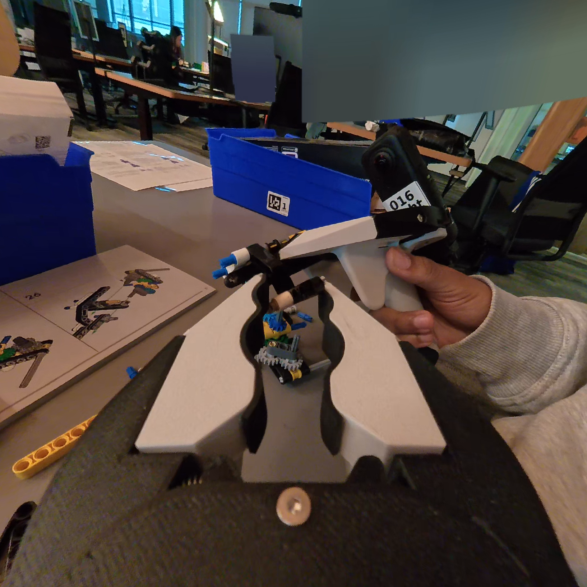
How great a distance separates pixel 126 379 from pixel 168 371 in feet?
0.48

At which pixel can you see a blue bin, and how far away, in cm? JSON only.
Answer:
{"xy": [282, 184], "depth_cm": 45.3}

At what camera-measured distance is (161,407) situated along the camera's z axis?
0.07 metres

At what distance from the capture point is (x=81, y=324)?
0.744 feet

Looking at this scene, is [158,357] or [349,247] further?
[349,247]

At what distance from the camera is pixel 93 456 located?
0.198 ft

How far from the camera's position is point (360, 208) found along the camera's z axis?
1.351 feet

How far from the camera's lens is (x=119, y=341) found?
0.22 m

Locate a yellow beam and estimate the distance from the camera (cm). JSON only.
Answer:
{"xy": [51, 453], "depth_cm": 14.7}

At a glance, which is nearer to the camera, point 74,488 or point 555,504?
point 74,488

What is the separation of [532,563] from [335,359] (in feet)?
0.22

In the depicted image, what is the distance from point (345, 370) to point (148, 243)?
0.34m

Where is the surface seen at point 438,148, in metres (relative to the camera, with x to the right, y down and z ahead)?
(0.701, -0.694, 1.419)

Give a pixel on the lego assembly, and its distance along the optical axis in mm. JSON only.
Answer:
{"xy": [282, 352], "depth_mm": 208}

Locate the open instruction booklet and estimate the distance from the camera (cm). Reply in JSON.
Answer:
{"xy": [66, 318], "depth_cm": 22.8}

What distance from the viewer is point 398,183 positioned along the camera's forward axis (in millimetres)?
261

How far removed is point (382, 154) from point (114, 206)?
363mm

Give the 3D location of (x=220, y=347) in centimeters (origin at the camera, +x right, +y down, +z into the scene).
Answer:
(-2.3, 1.7, 9.0)

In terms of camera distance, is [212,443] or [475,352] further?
[475,352]

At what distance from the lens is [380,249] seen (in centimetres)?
20.1

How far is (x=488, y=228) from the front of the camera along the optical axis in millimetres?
1505
